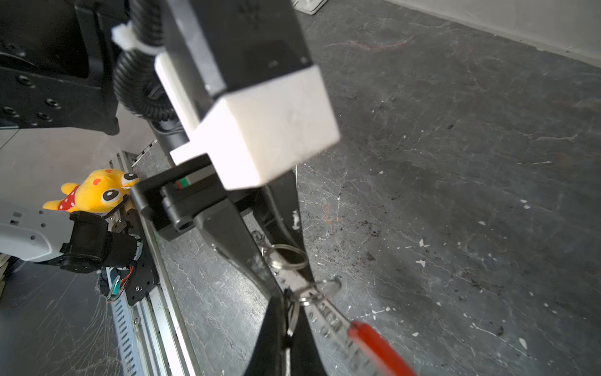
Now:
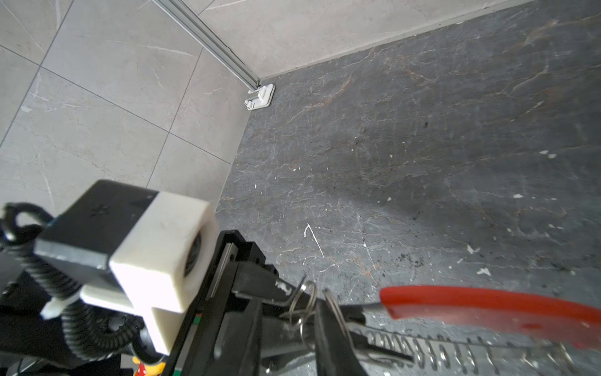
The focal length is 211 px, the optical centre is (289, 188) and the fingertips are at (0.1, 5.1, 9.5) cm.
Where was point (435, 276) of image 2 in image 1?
[383, 249]
